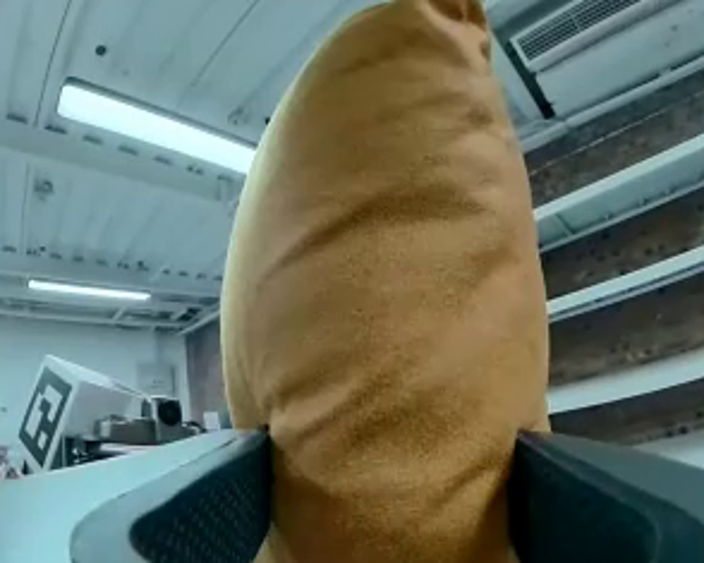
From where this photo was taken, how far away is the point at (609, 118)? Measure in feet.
The point at (609, 118) appears at a camera distance of 6 ft.
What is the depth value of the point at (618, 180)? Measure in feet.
The range from the camera to the point at (618, 180) is 4 ft.
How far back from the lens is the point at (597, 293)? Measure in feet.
From the lens, the point at (597, 293) is about 4 ft away.
